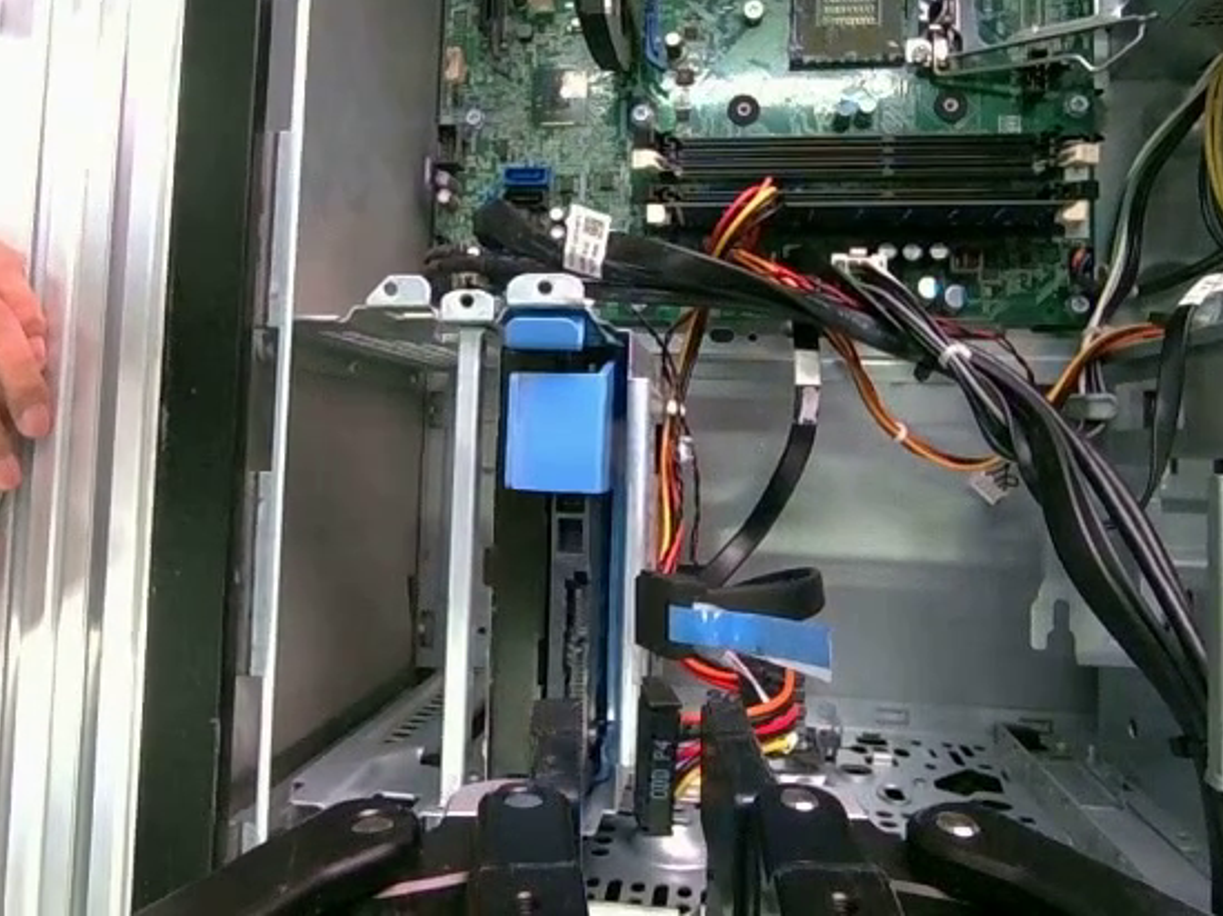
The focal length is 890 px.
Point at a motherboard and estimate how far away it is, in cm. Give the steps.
Location: (683, 25)
Edges: (442, 59), (1095, 90)
Apparent size = √((1095 − 442)² + (90 − 59)²) = 654 px
Real size ≈ 24.3 cm
Depth = focal length × real size ÷ apparent size = 890 × 24.3 ÷ 654 = 33.1 cm
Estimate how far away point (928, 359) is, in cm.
26.1
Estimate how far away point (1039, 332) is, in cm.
32.0
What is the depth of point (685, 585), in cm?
17.2
